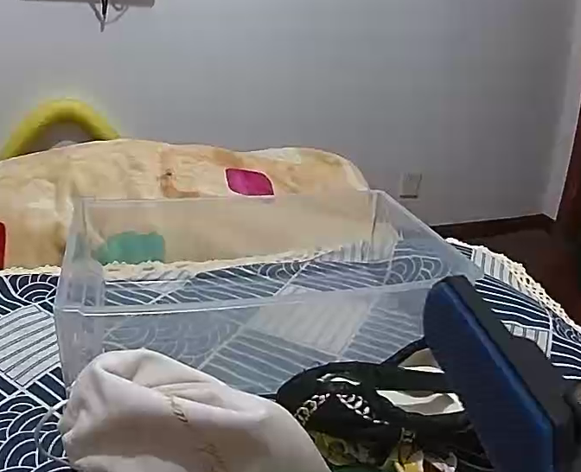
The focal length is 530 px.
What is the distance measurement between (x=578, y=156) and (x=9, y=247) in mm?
2312

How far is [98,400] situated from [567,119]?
2.493 meters

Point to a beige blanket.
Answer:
[170, 194]

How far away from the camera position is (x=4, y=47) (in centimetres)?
132.8

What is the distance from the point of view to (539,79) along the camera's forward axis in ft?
6.836

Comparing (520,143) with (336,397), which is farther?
(520,143)

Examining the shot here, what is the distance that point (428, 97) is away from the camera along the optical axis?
1906mm

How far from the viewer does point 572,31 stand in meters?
2.058

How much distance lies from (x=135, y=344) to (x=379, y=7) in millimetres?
1688

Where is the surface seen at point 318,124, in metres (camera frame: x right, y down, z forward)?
(0.099, -0.379, 1.792)

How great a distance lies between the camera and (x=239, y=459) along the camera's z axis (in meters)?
0.206

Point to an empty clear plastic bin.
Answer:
(248, 290)

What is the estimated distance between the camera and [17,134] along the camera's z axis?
1.435 m

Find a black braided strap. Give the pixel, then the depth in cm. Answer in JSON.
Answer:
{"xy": [378, 402], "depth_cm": 22.7}

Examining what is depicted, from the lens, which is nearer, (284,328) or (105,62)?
(284,328)

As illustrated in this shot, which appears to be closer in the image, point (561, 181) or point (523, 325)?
point (523, 325)

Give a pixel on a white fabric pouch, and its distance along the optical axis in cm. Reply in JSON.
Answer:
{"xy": [196, 436], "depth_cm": 20.3}

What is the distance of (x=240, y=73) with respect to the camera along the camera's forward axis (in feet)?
5.313

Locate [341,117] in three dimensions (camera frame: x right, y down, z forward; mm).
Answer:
(183, -406, 1810)

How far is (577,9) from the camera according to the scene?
6.614 ft

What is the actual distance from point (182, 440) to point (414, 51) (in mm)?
1829
